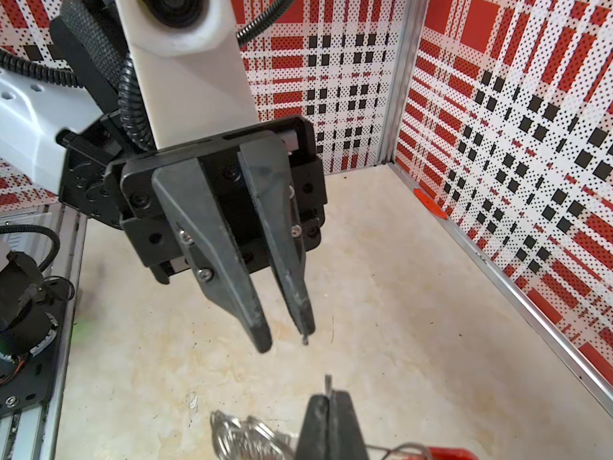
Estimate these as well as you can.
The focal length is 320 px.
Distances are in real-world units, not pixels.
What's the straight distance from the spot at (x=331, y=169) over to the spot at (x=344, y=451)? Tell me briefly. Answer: Around 85.5 centimeters.
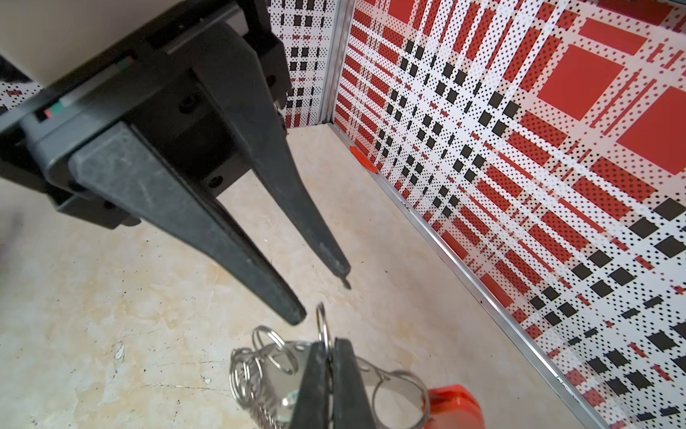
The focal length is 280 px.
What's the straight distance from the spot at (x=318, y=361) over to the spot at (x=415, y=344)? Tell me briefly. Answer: Around 42.1 centimeters.
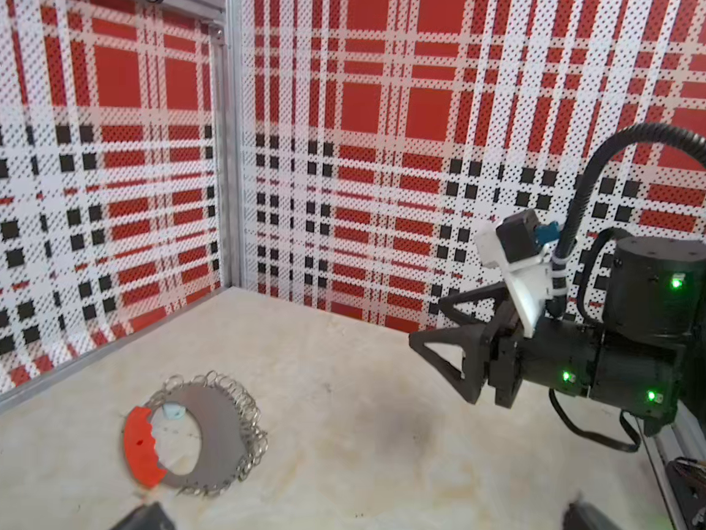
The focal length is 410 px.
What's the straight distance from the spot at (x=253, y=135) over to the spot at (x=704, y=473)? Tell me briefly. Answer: Around 80.4 centimeters.
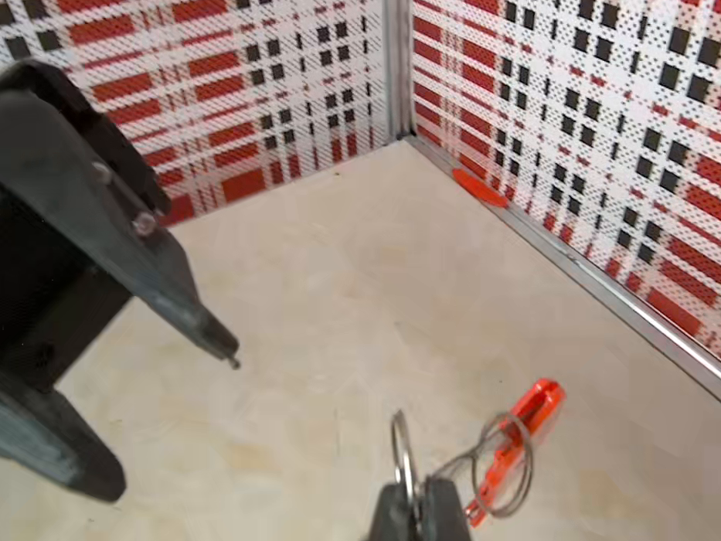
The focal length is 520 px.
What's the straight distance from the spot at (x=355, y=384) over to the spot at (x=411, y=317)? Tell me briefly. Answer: Around 10.3 centimeters.
